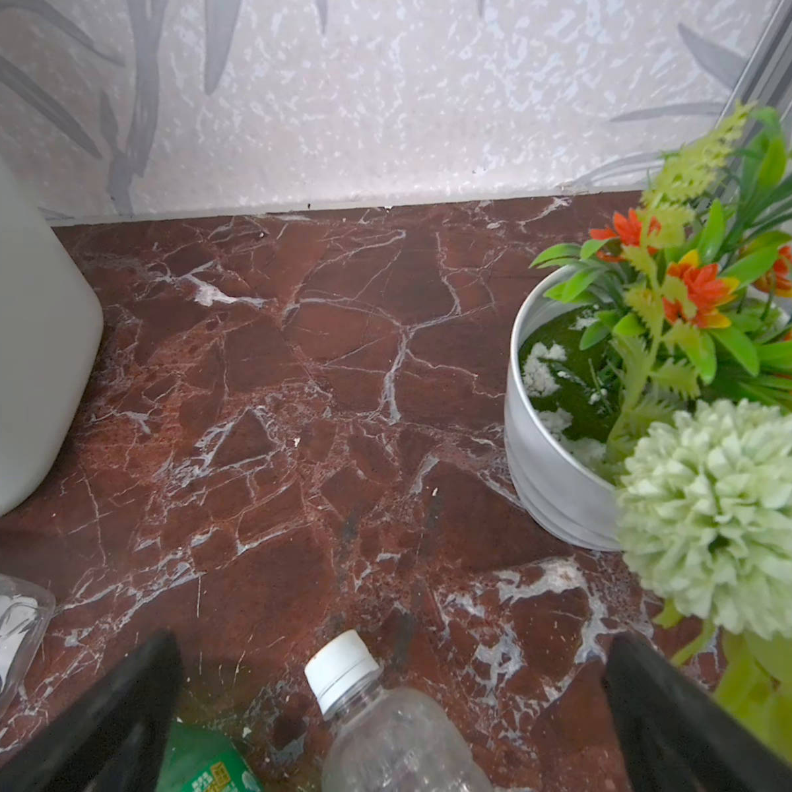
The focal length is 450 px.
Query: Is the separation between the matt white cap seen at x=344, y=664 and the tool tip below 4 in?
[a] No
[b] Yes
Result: a
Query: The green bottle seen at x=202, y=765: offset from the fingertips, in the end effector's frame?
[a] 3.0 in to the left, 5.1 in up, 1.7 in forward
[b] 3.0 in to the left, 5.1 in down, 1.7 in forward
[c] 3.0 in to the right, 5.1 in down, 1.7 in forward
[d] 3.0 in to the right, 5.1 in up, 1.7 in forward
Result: b
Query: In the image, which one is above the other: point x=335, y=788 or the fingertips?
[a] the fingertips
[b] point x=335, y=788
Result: a
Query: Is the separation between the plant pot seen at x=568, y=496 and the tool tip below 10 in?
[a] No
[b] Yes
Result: b
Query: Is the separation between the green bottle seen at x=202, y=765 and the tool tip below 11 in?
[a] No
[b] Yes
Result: b
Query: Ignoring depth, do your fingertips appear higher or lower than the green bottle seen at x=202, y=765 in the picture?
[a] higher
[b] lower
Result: a
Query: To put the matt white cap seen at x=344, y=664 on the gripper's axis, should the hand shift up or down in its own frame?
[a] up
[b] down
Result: b
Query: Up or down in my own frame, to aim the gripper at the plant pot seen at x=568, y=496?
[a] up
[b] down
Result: b
